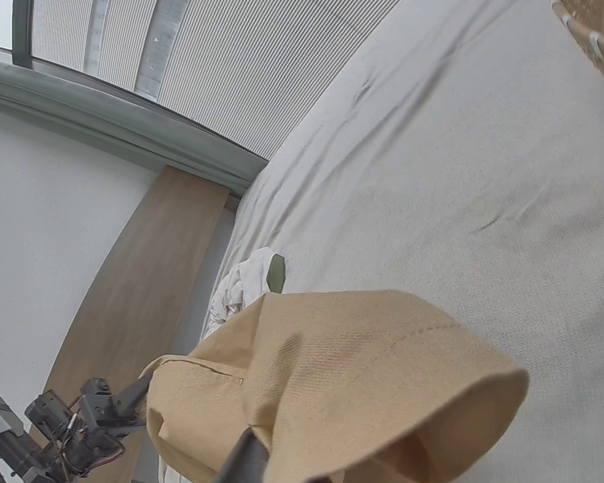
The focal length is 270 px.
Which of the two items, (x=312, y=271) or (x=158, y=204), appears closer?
(x=312, y=271)

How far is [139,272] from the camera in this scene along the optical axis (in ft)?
3.277

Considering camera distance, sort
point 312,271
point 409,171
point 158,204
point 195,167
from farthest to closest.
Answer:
point 195,167
point 158,204
point 312,271
point 409,171

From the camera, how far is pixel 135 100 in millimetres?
1187

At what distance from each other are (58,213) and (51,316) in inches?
19.84

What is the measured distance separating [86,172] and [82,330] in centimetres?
86.8

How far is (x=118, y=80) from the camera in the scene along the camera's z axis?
1.136 metres

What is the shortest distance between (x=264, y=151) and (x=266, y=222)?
2.352 ft

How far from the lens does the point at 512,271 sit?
0.179 m

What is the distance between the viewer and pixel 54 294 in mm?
795

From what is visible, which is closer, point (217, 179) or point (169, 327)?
point (169, 327)

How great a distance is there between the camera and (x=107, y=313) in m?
0.848

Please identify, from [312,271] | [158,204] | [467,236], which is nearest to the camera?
[467,236]

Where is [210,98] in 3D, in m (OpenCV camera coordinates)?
(-0.429, -0.714, 1.229)

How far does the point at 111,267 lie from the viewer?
0.946 metres

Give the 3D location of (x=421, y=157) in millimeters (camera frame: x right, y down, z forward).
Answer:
(153, -109, 335)

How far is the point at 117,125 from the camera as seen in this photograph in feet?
3.758

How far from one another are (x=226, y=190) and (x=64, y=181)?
87.1 centimetres

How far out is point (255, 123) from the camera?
1.309m

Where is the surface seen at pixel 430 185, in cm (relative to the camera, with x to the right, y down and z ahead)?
(14.7, -6.7, 30.1)

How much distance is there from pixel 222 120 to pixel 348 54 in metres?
0.674

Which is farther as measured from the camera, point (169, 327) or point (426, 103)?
point (169, 327)

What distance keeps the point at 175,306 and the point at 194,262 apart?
0.749 ft
